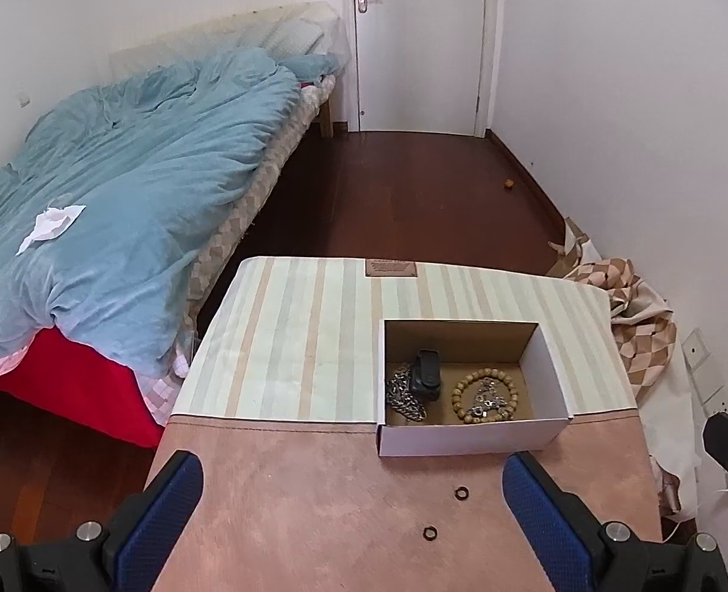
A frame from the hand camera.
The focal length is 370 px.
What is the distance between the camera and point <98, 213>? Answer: 41.2 centimeters
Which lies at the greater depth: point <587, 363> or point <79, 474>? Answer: point <79, 474>
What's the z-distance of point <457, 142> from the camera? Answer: 224.0 centimeters
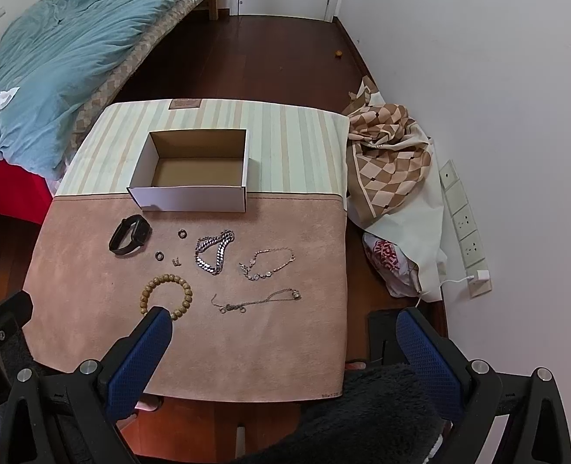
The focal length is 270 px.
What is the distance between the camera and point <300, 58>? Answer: 147.7 centimeters
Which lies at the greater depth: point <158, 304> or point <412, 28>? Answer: point <412, 28>
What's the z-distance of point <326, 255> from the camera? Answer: 40.9 centimeters
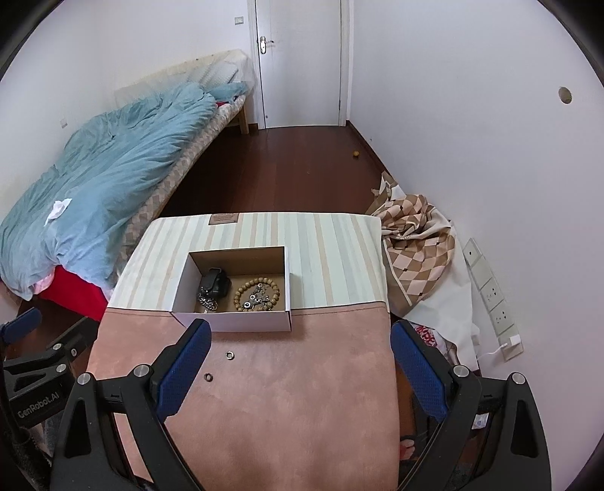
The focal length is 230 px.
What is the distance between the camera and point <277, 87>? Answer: 186.3 centimeters
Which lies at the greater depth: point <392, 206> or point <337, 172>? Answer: point <337, 172>
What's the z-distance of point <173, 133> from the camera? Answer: 75.2 centimeters
